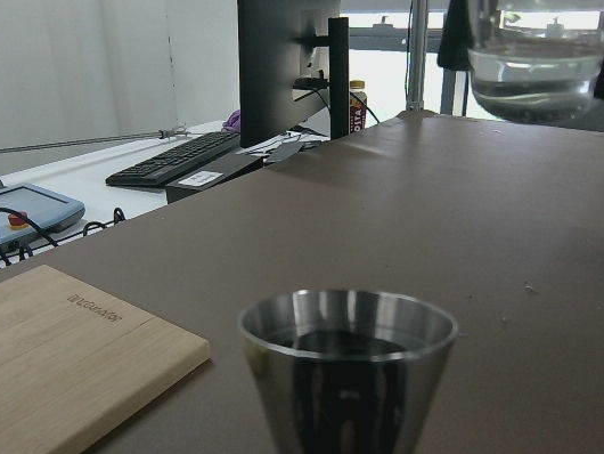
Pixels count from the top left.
**is the spot at pixel (187, 377) more distant from the lens than the spot at pixel (408, 237)**
no

**What's the camera's distance to the spot at pixel (276, 413)?**
The camera is 16.2 centimeters from the spot at pixel (276, 413).

**If you stretched a string from the spot at pixel (424, 438) straight to the spot at pixel (193, 335), how long would it be?**
Best guess: 19.4 centimeters.

**Say the depth of the spot at pixel (424, 438).**
It's roughly 35.1 centimeters from the lens.

**From the camera, how far is the spot at pixel (601, 451)?**
Approximately 33.9 centimeters.

**The spot at pixel (528, 259) nearer to the lens than the spot at pixel (193, 335)?**
no

**What is the distance between the spot at pixel (408, 237) and the spot at pixel (528, 259), measured point to point?**
approx 13.5 centimeters

